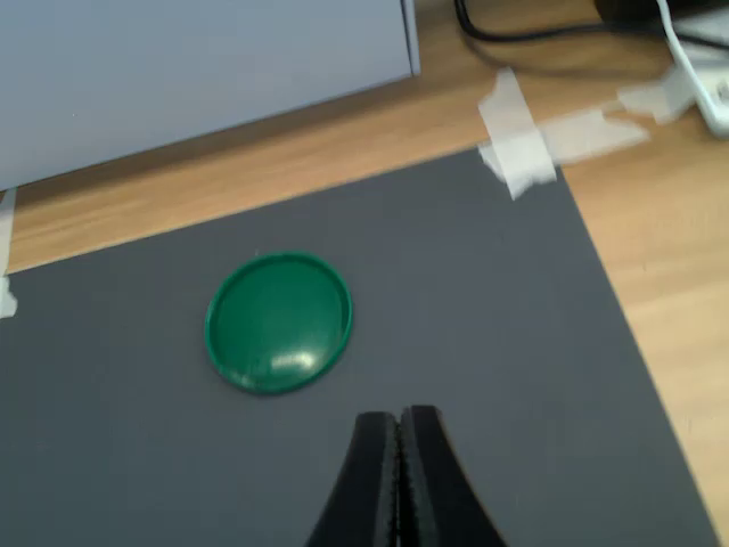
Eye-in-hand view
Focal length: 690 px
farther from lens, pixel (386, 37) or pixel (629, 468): pixel (386, 37)
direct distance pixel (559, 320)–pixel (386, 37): 21.7cm
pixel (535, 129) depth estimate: 45.0cm
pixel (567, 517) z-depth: 33.2cm
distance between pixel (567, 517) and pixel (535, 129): 24.1cm
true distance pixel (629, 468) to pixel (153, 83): 36.0cm
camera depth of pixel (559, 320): 38.2cm
